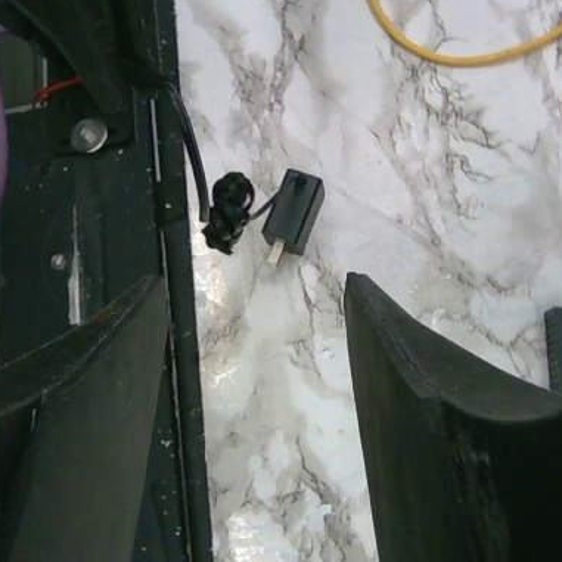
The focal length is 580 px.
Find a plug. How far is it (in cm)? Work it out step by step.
Location: (300, 196)
Edges: (273, 264), (309, 174)
Size in pixels = √((309 − 273)² + (264 − 174)²) = 97 px
Real size ≈ 6.5 cm
Depth = focal length × real size ÷ size in pixels = 580 × 6.5 ÷ 97 = 38.9 cm
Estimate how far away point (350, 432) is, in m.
0.36
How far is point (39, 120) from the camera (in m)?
0.47
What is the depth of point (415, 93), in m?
0.43
